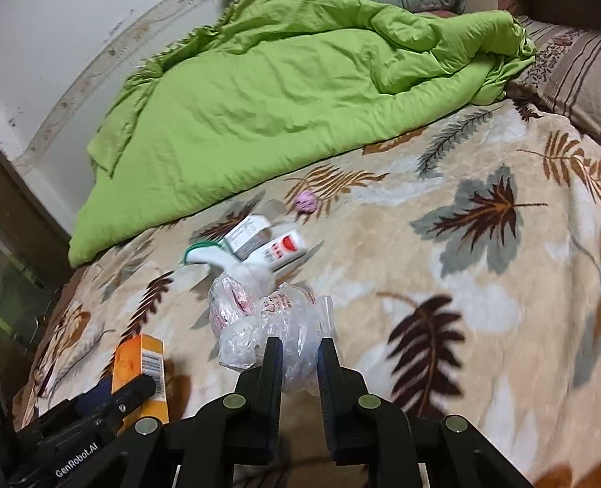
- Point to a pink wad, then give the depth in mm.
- x=306, y=201, 367 mm
